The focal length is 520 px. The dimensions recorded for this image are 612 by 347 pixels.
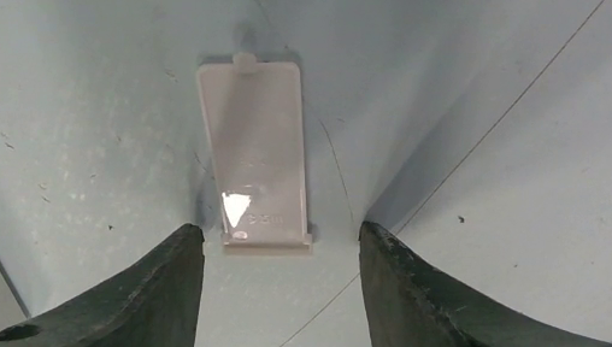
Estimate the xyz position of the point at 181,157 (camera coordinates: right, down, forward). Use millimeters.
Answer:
(-33, -4, 135)

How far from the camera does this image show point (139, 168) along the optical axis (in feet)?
0.45

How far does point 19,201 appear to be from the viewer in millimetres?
147

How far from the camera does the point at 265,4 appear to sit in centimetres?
10.8

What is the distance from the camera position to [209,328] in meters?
0.18

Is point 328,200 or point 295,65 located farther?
point 328,200

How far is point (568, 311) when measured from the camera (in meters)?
0.17

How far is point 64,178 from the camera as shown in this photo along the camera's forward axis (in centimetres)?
14.1

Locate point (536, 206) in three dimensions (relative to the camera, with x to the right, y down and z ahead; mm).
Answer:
(62, 9, 143)

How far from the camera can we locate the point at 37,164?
0.451 ft

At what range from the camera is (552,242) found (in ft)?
0.50

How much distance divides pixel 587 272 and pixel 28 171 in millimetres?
165

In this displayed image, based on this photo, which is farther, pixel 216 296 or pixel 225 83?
pixel 216 296

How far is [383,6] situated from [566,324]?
130 millimetres

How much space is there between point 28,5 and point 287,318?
124 mm

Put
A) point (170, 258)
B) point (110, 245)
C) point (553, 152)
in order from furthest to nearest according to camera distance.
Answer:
1. point (110, 245)
2. point (553, 152)
3. point (170, 258)

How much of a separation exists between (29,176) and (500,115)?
0.12m

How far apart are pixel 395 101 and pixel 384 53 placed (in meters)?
0.01

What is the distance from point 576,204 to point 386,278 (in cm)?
6.6

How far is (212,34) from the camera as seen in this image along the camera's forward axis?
0.11 meters

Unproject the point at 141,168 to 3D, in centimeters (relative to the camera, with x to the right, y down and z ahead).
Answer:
(-4.4, -0.1, 13.7)

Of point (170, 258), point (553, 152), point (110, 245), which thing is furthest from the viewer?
point (110, 245)
